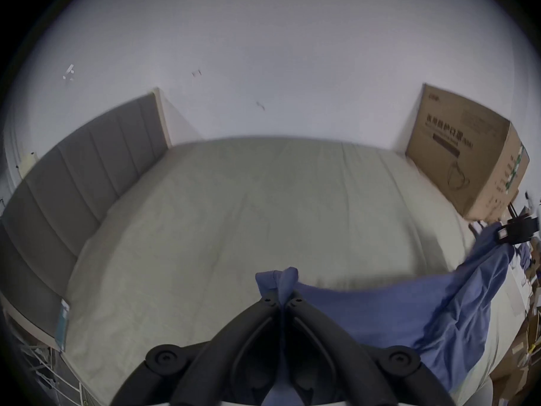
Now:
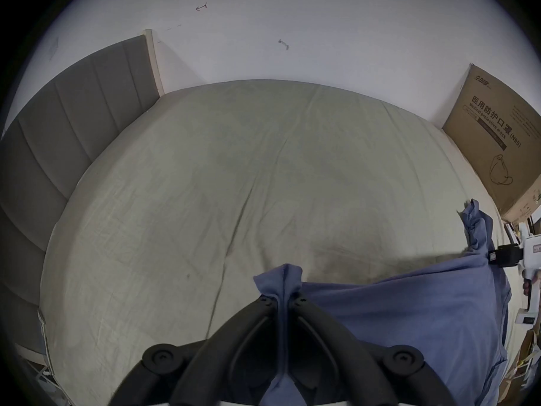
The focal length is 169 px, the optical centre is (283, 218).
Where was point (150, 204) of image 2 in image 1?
[175, 226]
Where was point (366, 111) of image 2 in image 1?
[321, 155]
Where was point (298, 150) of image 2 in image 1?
[262, 194]
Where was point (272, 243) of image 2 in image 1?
[241, 242]
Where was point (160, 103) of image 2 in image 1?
[169, 155]
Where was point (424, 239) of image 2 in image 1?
[342, 238]
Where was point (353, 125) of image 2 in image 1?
[305, 170]
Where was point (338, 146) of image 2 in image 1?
[289, 188]
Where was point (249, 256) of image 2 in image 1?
[230, 249]
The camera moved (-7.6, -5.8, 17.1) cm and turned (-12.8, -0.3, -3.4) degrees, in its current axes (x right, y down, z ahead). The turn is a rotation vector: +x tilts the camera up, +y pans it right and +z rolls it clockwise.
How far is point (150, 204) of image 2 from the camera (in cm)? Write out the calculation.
Same point in image 1: (175, 226)
Lens distortion: too large to triangulate
Depth by eye ≈ 19.4 cm
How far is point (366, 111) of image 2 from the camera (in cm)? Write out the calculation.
Same point in image 1: (321, 155)
Lens distortion: too large to triangulate
Depth by eye ≈ 41.8 cm
